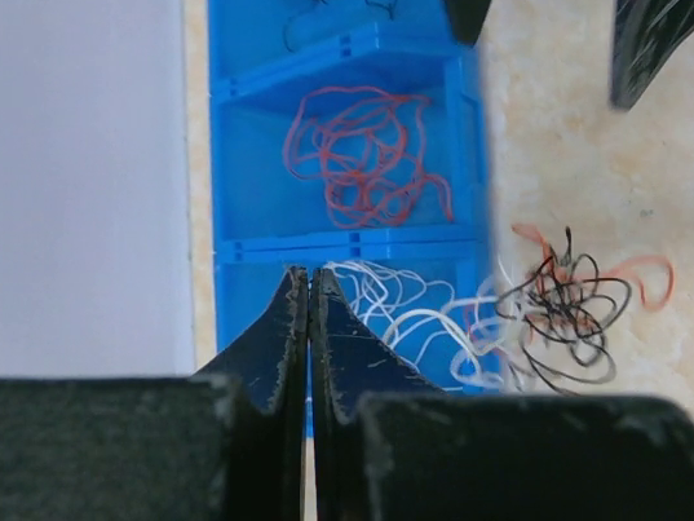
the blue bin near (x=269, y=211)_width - 162 millimeters
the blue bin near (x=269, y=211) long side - 250 millimeters
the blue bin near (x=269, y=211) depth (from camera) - 570 millimeters
